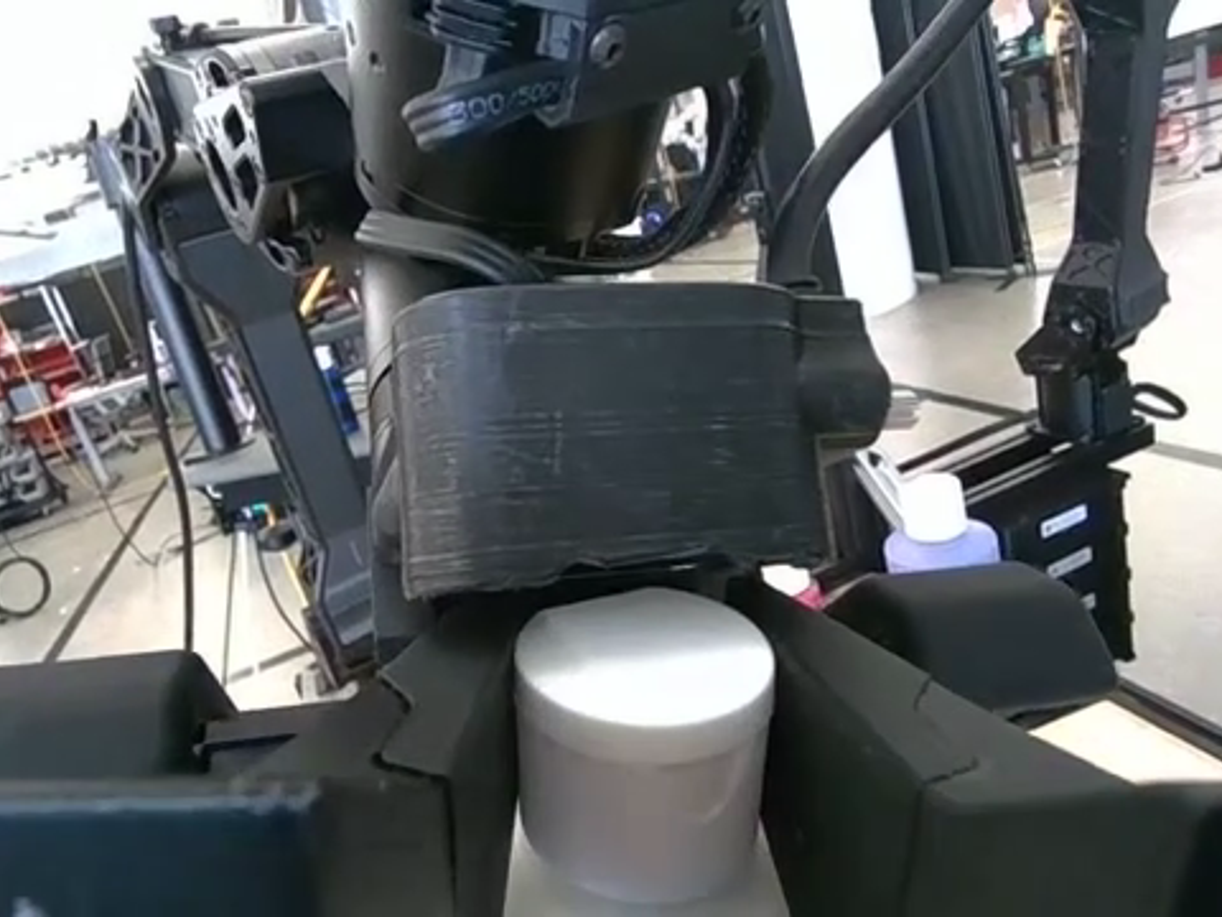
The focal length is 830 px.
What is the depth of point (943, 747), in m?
0.063
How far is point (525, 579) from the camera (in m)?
0.084
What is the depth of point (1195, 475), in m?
2.077
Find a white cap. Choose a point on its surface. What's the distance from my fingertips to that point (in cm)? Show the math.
Where the fingertips would meet: at (628, 610), depth ≈ 11.0 cm
White cap: at (933, 492), depth ≈ 37.9 cm
Forward = object depth - fingertip depth = 37.9 - 11.0 = 26.9 cm
Right of the fingertips ≈ 16.5 cm
Down from the fingertips ≈ -0.7 cm
Straight-line distance = sqrt(forward^2 + right^2 + down^2) = sqrt(26.9^2 + 16.5^2 + (-0.7)^2) = 31.6 cm
